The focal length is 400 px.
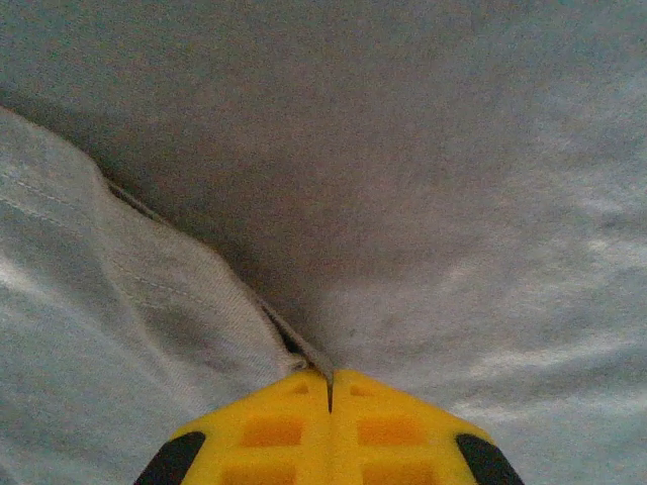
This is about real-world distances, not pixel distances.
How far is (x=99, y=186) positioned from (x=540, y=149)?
0.392ft

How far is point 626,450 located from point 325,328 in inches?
4.63

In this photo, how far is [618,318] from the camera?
12.6 cm

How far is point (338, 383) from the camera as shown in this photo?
0.082 m

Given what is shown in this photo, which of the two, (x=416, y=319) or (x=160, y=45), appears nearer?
(x=160, y=45)

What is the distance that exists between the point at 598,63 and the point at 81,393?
17.6 cm

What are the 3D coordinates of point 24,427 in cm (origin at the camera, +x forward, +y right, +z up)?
(12.3, -9.2, -5.7)

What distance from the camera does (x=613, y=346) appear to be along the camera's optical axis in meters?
0.129

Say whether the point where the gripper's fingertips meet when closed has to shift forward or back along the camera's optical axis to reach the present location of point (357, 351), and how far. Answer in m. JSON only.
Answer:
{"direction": "forward", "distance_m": 0.031}

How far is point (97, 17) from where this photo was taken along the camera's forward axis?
9.8 centimetres

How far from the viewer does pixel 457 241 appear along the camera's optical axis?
0.117m

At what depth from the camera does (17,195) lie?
10.4cm

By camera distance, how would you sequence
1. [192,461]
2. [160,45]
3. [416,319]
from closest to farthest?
1. [192,461]
2. [160,45]
3. [416,319]

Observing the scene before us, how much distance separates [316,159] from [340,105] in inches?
0.60

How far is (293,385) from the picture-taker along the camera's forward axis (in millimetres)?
82

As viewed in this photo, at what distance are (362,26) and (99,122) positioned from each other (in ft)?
0.238

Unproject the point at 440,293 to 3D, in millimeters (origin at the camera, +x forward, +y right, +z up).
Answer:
(121, 36, -15)

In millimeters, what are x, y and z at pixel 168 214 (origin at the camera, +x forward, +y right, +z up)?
(111, -42, 8)

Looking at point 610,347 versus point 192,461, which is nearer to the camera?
point 192,461

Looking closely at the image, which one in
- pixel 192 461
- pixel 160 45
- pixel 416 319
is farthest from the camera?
pixel 416 319

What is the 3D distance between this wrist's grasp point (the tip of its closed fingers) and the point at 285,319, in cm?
3.1

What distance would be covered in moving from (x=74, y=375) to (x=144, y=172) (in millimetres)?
65

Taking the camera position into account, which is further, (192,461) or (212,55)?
(212,55)

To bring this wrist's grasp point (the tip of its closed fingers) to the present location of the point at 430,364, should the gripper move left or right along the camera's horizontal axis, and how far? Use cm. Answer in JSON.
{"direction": "right", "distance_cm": 3.3}

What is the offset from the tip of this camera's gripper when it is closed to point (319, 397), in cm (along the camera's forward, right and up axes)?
(-1.7, -0.2, 0.5)

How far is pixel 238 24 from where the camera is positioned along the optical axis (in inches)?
3.93

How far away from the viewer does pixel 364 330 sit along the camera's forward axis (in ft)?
0.403
